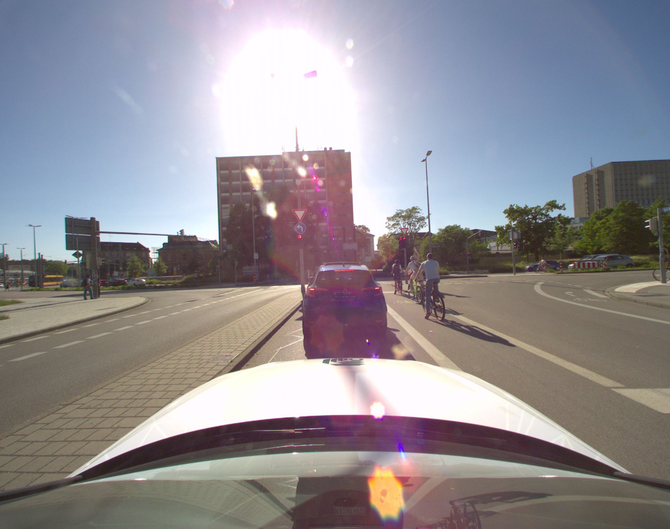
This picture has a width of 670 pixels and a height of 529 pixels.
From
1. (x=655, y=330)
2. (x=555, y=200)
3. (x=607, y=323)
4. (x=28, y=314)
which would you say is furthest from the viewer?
(x=555, y=200)

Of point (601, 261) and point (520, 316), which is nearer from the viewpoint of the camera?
point (520, 316)

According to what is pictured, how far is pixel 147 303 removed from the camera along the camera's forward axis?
14.4 metres

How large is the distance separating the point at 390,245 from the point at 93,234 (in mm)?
66192

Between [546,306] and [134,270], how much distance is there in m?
78.9

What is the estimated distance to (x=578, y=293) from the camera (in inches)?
430

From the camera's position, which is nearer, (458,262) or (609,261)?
(609,261)

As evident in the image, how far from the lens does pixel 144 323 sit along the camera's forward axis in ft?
25.3

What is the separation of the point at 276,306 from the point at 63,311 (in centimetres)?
1151

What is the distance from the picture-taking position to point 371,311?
4.95 m

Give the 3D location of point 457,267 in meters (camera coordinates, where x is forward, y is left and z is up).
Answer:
(45.19, -21.17, -0.72)

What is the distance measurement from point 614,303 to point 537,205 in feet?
161

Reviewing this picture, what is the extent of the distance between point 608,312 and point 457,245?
118 feet

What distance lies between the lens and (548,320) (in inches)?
253

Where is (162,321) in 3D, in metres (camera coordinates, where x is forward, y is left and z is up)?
(7.78, 5.49, -1.81)

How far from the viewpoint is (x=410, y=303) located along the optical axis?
9.45 meters

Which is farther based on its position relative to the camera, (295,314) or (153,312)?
(153,312)

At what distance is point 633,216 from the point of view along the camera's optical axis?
4650 cm

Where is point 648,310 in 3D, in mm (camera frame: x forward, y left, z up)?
(7264, -8938, -1356)

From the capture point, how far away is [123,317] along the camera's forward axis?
361 inches

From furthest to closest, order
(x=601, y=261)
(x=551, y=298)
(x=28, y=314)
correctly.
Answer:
1. (x=601, y=261)
2. (x=28, y=314)
3. (x=551, y=298)

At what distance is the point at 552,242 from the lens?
41205mm

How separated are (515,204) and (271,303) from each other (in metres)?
51.2
